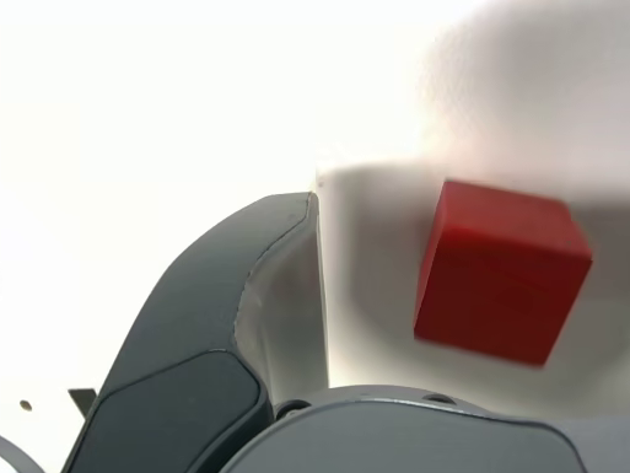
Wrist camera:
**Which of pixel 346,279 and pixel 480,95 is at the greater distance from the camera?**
Pixel 346,279

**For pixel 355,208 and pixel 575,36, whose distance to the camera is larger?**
Pixel 355,208

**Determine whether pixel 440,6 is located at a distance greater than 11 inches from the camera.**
No

